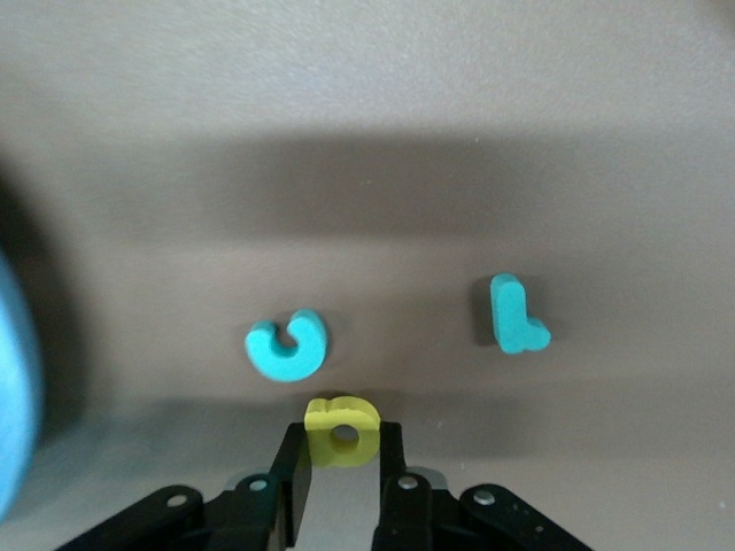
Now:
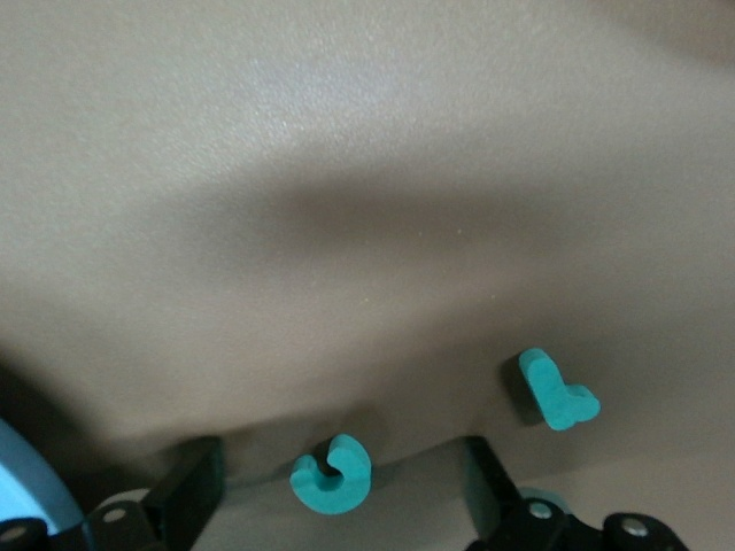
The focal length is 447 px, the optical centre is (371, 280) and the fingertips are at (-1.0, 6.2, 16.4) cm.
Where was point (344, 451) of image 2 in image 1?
[305, 324]
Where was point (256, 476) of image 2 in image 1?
[212, 331]
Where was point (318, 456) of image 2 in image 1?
[279, 324]
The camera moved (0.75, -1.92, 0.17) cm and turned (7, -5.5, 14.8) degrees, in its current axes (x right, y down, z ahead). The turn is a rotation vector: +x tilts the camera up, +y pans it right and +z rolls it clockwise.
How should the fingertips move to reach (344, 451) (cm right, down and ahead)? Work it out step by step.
In image 1: (305, 324)
Lens distortion: small
With the camera's turn undone = (305, 324) rotated by (-7, 5.5, -14.8) degrees = (368, 389)
Shift in y = 389 - 451 = -62 px
Pixels from centre = 389 - 280 = 109 px
Depth = (focal length * move down - pixels from centre * move ahead) / shift = (447 * (-1.92) - 109 * 0.17) / (-62) = (-858.24 - 18.53) / (-62) = -876.77 / (-62) = 14.1 cm
Right of the camera = (x - centre x) * depth / focal length = (344 - 371) * 14.1 / 447 = -0.9 cm
Down from the camera = (y - centre y) * depth / focal length = (451 - 280) * 14.1 / 447 = 5.4 cm
From the fingertips = (right, down, depth) - fingertips = (-0.9, 5.4, 14.1) - (-1.0, 6.2, 16.4) = (0.1, -0.8, -2.3) cm
Would the fingertips close on that exact spot? yes
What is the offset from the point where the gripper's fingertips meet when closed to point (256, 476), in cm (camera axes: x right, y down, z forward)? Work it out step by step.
In image 1: (212, 331)
Lens distortion: small
With the camera's turn undone = (212, 331) rotated by (-7, 5.5, -14.8) degrees = (280, 418)
Shift in y = 418 - 476 = -58 px
Pixels from centre = 418 - 280 = 138 px
Depth = (focal length * move down - pixels from centre * move ahead) / shift = (447 * (-1.92) - 138 * 0.17) / (-58) = (-858.24 - 23.46) / (-58) = -881.7 / (-58) = 15.2 cm
Right of the camera = (x - centre x) * depth / focal length = (256 - 371) * 15.2 / 447 = -3.9 cm
Down from the camera = (y - centre y) * depth / focal length = (476 - 280) * 15.2 / 447 = 6.7 cm
From the fingertips = (right, down, depth) - fingertips = (-3.9, 6.7, 15.2) - (-1.0, 6.2, 16.4) = (-2.9, 0.5, -1.2) cm
Would the fingertips close on that exact spot? maybe
